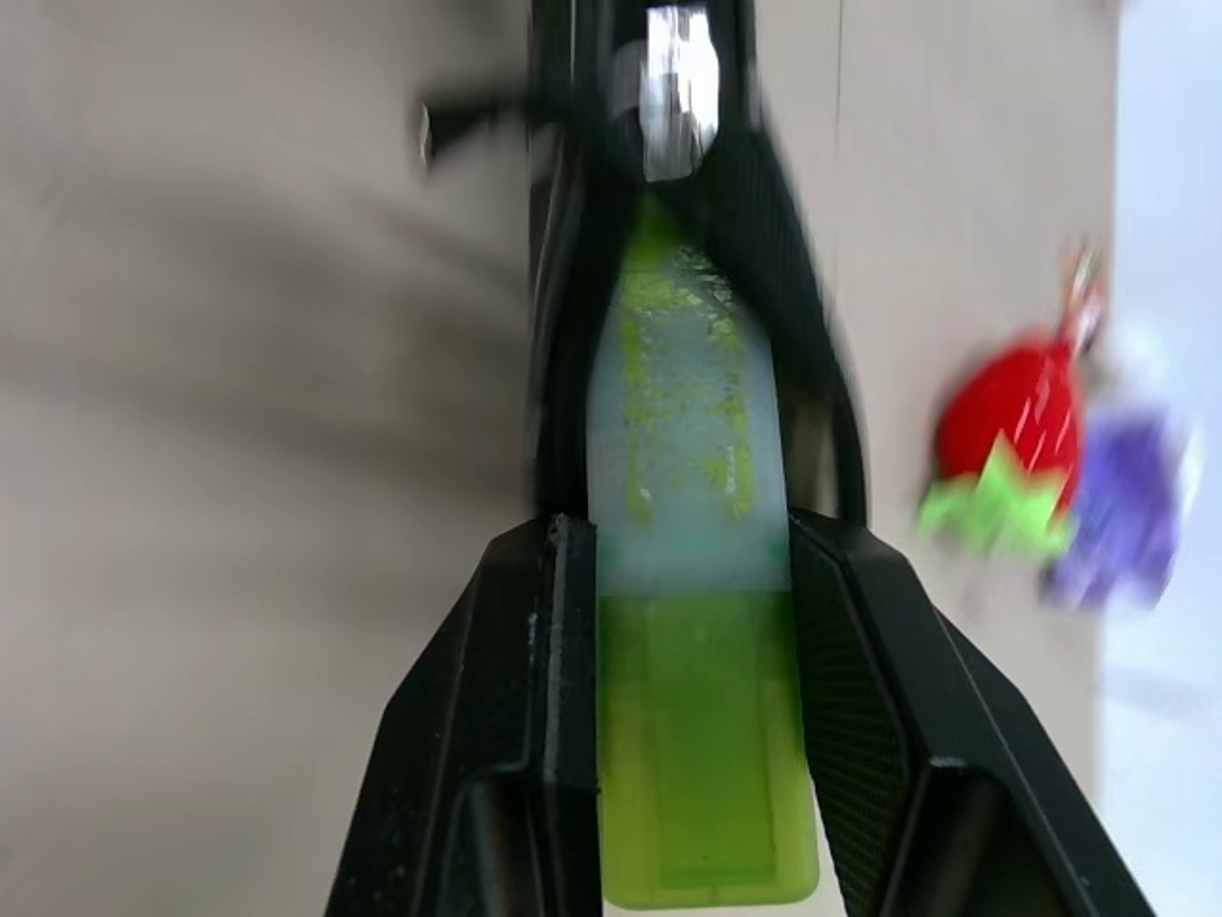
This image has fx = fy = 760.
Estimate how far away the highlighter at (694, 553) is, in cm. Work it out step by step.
Physical size ≈ 2.2 cm
Opposite edges: (597, 558), (788, 549)
Size in pixels = √((788 - 597)² + (558 - 549)²) = 191 px
Distance from the camera = focal length · physical size / size in pixels = 760 · 2.2 / 191 = 8.8 cm
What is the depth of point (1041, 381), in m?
0.340
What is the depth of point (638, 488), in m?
0.089
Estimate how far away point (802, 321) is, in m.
0.094
